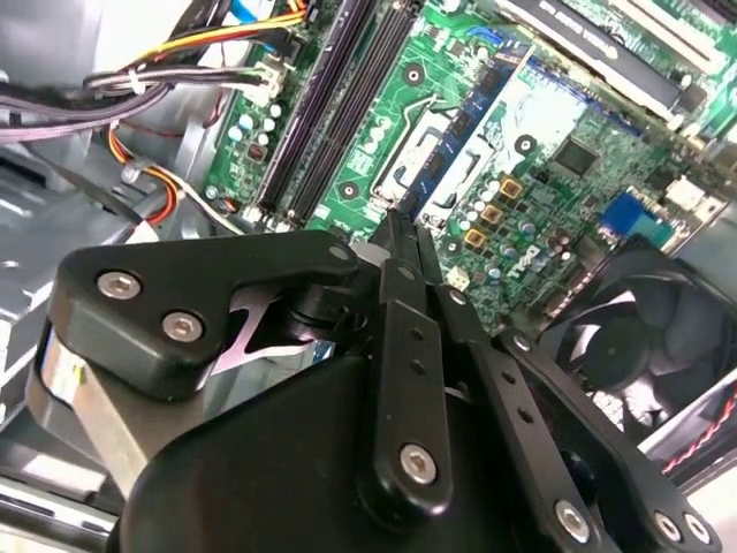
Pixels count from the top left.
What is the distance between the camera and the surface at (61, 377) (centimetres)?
7.5 cm

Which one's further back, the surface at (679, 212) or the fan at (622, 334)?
the surface at (679, 212)

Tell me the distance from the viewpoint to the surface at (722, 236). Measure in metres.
0.221 m

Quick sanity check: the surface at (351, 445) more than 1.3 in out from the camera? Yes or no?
yes

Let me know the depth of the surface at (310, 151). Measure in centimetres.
26.7 cm

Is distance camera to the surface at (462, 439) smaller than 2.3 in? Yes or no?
no

